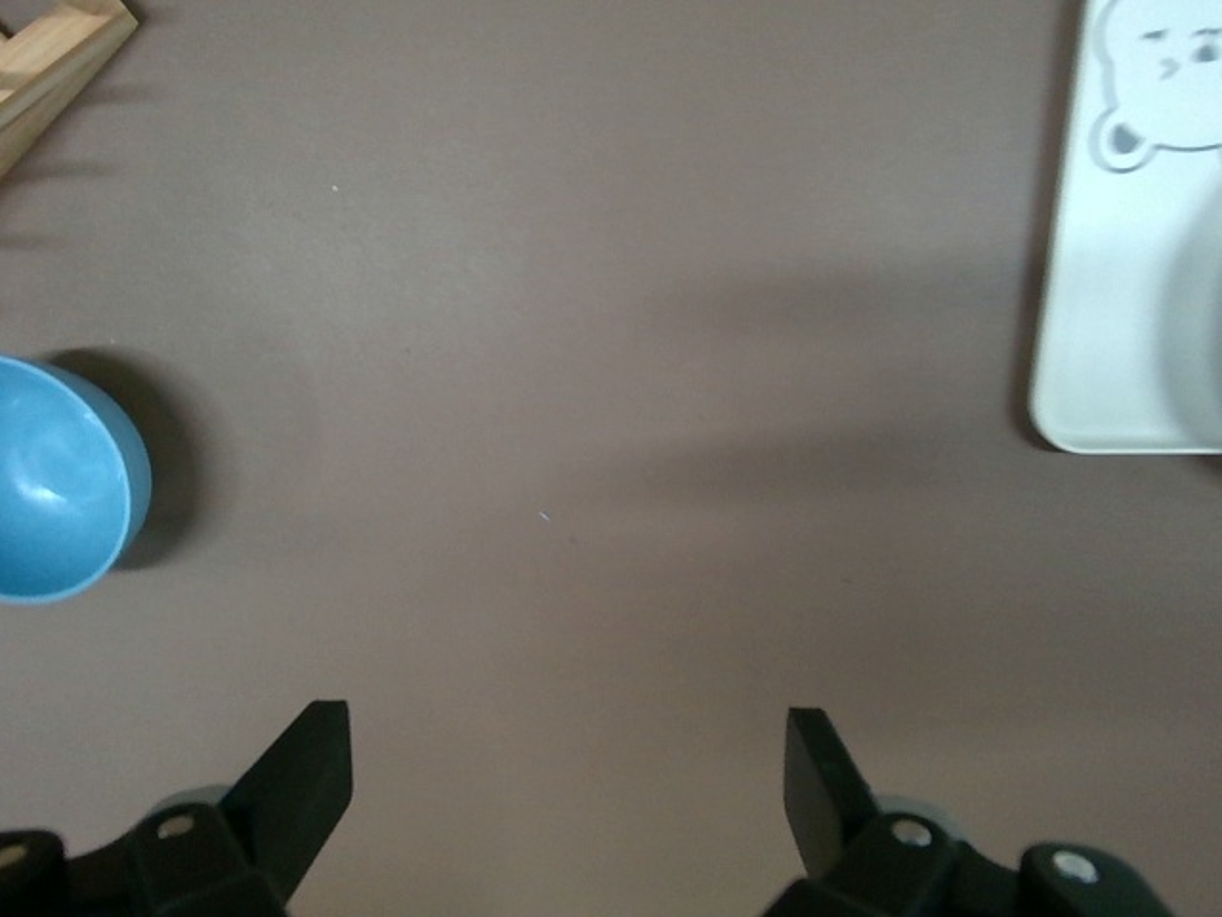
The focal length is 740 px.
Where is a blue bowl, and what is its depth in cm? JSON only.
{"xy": [58, 480], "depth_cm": 42.7}
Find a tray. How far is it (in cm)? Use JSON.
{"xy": [1127, 287], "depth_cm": 41.4}
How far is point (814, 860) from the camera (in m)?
0.13
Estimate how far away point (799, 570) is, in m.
0.46
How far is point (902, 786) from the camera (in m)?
0.49
